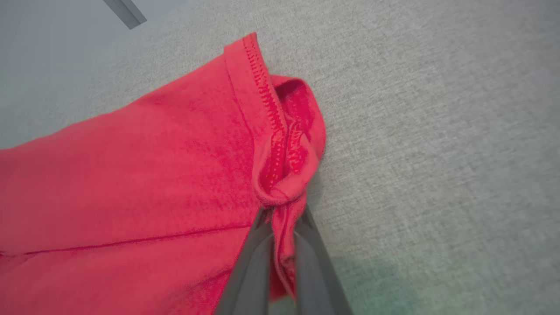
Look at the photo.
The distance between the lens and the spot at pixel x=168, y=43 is 180mm.
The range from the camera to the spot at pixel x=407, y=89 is 102mm.
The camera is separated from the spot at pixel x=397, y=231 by 81mm.
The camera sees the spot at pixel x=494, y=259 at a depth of 70mm.
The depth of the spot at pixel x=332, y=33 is 131mm.
